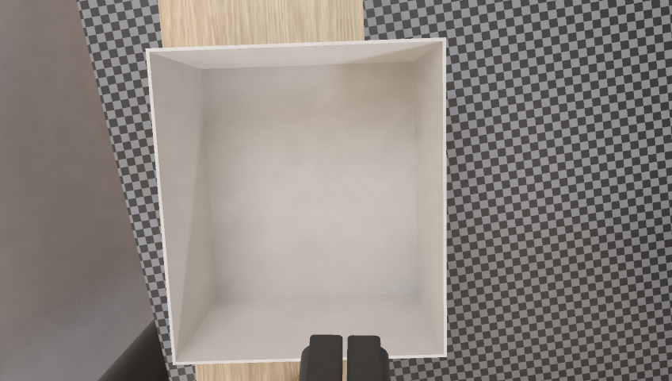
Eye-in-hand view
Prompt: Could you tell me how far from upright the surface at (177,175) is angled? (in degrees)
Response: 0

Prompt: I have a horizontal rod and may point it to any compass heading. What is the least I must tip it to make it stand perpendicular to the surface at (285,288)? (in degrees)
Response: 90

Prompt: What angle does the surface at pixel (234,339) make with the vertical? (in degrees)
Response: 0

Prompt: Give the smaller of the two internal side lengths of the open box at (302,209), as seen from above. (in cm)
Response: 25

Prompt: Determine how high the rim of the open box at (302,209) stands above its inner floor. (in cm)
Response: 16

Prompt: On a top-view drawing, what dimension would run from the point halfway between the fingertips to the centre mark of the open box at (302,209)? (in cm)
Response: 5

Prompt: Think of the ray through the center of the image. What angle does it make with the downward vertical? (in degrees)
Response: 8

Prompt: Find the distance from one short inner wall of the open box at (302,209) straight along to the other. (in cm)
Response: 28

